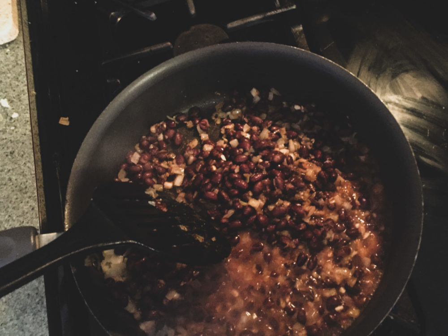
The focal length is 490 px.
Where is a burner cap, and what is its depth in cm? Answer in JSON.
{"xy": [199, 38], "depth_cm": 50.3}
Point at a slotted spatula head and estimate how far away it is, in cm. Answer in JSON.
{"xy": [161, 223], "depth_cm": 41.0}
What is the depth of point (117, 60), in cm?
48.4
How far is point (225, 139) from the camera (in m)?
0.50
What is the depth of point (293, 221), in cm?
46.1
